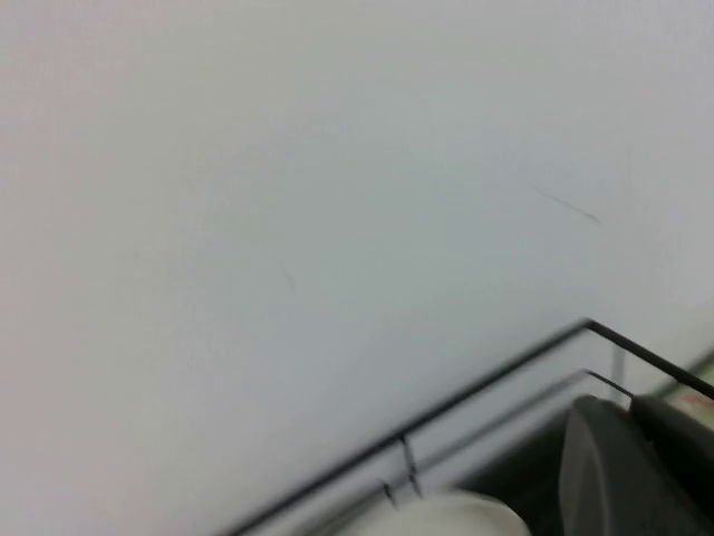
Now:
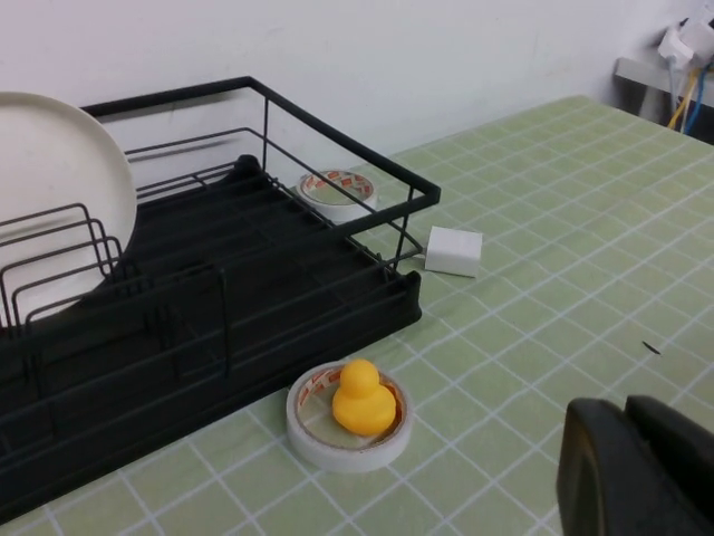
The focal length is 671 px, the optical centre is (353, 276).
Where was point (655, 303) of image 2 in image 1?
out of view
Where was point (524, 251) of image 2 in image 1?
out of view
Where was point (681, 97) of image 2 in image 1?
out of view
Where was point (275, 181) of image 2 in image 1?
hidden
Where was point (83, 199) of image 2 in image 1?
out of view
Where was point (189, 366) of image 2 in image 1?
out of view
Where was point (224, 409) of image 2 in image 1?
out of view
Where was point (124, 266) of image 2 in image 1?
out of view
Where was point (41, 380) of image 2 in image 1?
out of view
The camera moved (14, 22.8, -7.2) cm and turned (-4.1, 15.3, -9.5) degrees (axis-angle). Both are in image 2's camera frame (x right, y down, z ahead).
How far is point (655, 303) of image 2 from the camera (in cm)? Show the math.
Match in image 1: out of view, so can't triangulate
Estimated depth ≈ 65.5 cm
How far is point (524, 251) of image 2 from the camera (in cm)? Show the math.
Match in image 1: out of view, so can't triangulate
Estimated depth ≈ 72.2 cm
